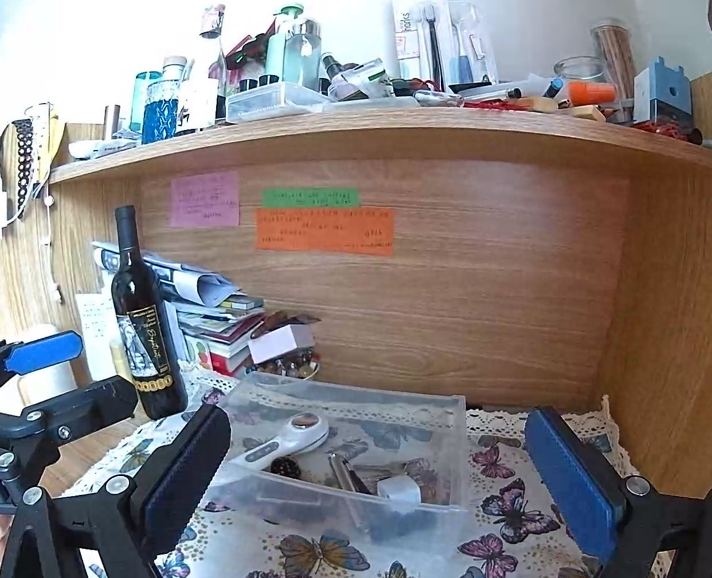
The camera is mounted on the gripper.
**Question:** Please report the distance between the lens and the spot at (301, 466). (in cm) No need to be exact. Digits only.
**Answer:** 35

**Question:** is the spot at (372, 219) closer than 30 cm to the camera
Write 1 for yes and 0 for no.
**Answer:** 0

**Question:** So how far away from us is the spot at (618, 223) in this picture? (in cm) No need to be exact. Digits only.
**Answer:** 36

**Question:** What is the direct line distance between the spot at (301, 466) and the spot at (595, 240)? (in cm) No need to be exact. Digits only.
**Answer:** 45

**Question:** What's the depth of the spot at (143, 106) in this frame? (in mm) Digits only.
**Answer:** 390

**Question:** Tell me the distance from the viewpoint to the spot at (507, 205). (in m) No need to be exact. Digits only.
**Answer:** 0.40

